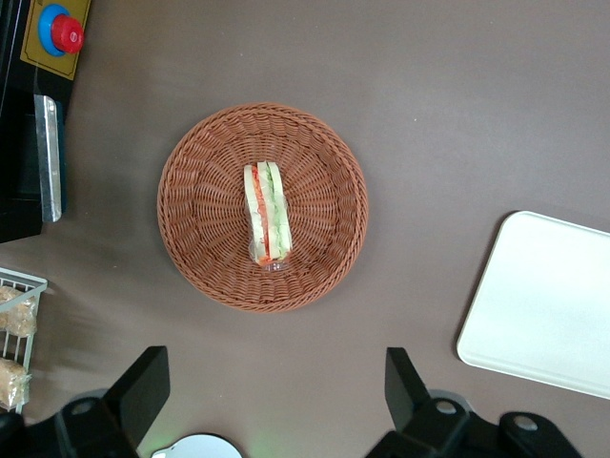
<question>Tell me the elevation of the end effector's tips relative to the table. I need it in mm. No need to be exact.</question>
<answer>411 mm.</answer>
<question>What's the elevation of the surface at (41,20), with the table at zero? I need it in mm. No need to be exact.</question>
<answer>91 mm.</answer>
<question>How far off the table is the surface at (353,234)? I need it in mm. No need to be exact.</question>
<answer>50 mm.</answer>
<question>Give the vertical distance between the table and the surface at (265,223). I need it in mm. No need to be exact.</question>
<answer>73 mm.</answer>
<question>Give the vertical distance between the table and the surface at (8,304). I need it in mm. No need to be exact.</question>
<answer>72 mm.</answer>
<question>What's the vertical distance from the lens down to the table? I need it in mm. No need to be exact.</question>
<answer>561 mm.</answer>
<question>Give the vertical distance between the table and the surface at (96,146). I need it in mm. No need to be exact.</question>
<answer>0 mm.</answer>
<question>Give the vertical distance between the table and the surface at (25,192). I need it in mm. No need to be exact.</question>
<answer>73 mm.</answer>
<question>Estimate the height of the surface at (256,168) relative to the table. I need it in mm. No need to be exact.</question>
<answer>28 mm.</answer>
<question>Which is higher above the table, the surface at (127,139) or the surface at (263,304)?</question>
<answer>The surface at (263,304).</answer>
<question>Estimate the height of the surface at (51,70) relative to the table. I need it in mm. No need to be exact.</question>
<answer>69 mm.</answer>
